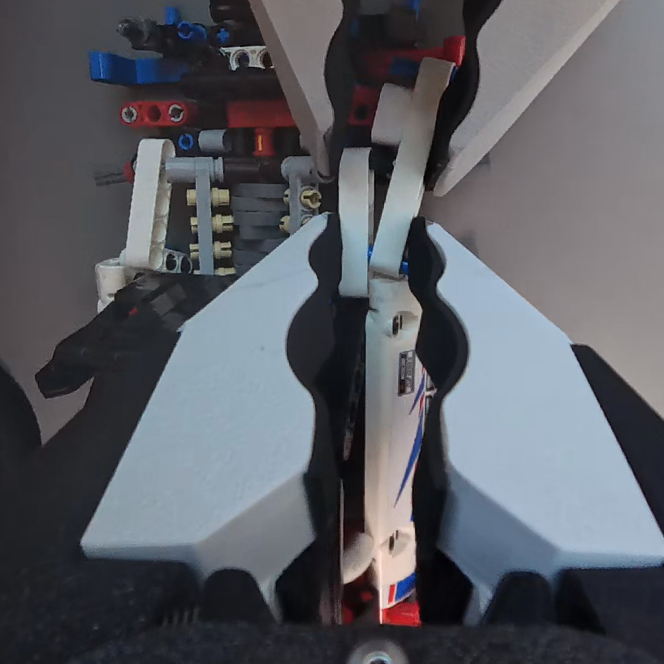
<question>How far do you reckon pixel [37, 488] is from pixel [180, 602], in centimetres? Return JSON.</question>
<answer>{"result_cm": 2.4}</answer>
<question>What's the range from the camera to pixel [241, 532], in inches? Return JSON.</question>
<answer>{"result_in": 2.7}</answer>
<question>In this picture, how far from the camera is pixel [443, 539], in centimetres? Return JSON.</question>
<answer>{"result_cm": 7.9}</answer>
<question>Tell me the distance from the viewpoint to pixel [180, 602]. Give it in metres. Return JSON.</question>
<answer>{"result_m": 0.066}</answer>
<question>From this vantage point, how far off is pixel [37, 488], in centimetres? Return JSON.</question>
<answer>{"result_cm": 7.6}</answer>
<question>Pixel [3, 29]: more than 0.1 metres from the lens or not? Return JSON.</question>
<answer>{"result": true}</answer>
